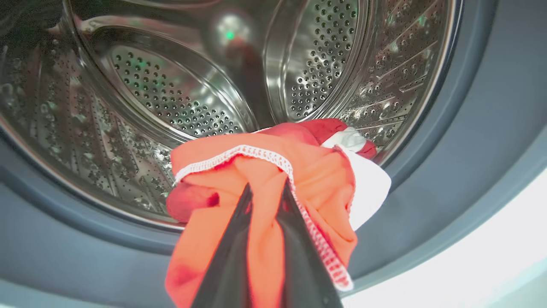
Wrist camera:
**What is the depth value of the steel drum seen at column 171, row 98? Measure in millimeters. No need to be exact.**
387 mm

**What is the depth value of point column 112, row 215? Measure in millimeters. No need to be exact.**
198 mm

**What is the depth value of point column 93, row 200? Measure in millimeters. No need to be exact.**
192 mm

